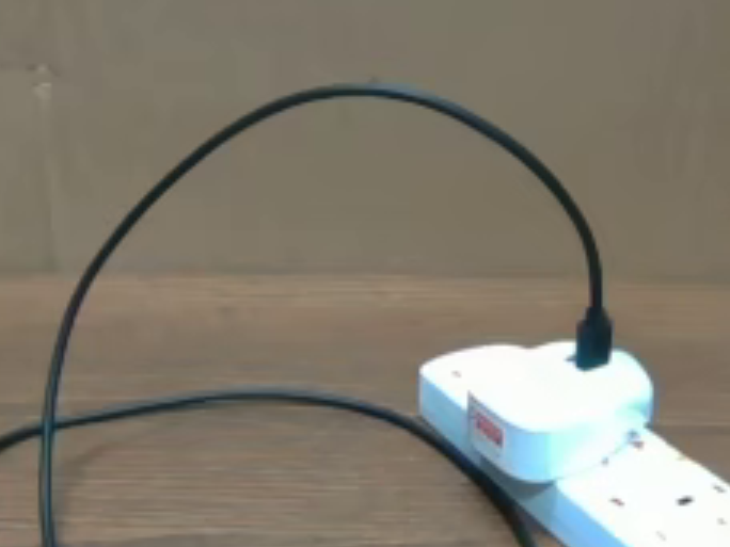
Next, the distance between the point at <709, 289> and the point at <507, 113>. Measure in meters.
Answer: 0.161 meters
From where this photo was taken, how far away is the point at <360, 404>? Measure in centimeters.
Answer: 48.8 centimeters
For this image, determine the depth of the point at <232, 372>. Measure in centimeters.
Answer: 51.8 centimeters
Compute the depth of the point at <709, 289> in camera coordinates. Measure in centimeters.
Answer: 62.9 centimeters
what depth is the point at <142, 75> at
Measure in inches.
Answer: 23.2 inches
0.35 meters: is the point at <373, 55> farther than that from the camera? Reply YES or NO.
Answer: YES
